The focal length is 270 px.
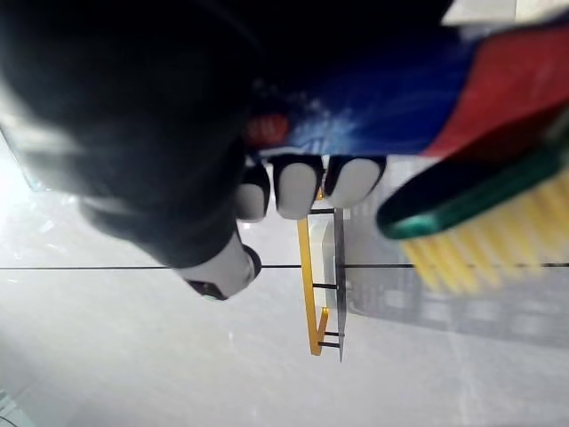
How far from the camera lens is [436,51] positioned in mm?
63

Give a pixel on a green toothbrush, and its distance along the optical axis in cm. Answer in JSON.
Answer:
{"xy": [462, 200], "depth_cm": 7.6}

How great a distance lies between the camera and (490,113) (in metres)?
0.069

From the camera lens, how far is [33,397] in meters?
1.110

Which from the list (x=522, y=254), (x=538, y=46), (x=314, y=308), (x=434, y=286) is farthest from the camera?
(x=434, y=286)

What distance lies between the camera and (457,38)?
2.43 inches

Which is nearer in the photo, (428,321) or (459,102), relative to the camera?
(459,102)

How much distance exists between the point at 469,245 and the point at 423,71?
0.053m

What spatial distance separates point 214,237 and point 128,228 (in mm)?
22

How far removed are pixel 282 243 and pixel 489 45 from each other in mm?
426

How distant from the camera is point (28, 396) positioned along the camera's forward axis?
1.119 m

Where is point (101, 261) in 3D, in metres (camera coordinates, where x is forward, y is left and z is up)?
(0.611, 0.414, -0.094)

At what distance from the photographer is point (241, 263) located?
98 mm

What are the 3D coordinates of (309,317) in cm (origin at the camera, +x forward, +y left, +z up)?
(37.5, -4.1, -13.5)

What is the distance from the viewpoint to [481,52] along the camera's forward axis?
6.2cm

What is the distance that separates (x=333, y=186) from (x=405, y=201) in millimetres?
41

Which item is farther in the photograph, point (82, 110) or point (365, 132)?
point (365, 132)

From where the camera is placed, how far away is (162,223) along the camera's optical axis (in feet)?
0.203
